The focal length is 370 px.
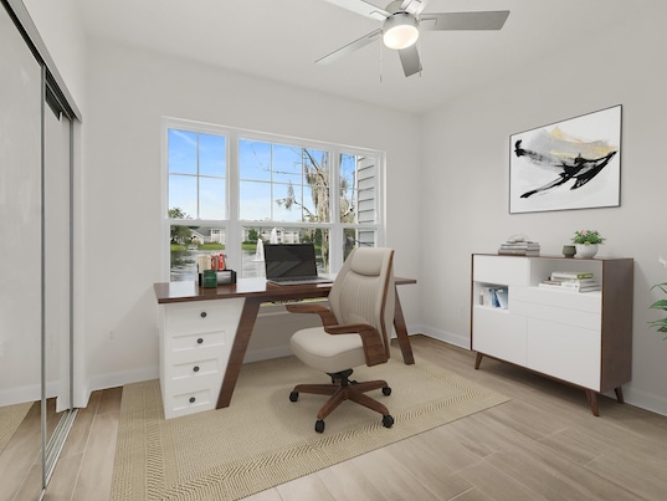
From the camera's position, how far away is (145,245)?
3.27m

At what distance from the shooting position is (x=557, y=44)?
2939 mm

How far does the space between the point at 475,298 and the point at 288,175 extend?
2303 mm

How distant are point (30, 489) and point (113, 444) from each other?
60cm

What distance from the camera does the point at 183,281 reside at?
3.47 meters

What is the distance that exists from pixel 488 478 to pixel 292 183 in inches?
124

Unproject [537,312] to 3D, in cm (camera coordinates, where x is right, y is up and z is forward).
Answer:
(161, -49, 282)

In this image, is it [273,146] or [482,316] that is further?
[273,146]

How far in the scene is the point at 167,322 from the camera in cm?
246

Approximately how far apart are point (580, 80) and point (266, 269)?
3.08m

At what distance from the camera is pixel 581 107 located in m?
2.89

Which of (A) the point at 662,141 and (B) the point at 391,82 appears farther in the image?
(B) the point at 391,82

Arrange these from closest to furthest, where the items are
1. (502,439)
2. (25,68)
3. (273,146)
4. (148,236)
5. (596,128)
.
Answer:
(25,68) < (502,439) < (596,128) < (148,236) < (273,146)

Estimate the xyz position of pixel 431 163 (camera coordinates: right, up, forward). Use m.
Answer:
(1.23, 1.09, 4.51)

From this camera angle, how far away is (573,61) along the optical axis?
9.63ft

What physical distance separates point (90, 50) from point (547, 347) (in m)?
4.29

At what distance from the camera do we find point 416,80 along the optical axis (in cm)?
366

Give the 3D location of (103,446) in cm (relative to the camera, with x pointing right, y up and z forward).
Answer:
(-132, -113, 221)

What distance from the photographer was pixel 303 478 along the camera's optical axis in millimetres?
1877

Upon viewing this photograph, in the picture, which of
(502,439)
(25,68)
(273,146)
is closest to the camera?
(25,68)

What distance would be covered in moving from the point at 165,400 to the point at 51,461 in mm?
612

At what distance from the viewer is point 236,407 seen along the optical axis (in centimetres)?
267

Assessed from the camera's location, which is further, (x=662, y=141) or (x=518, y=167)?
(x=518, y=167)
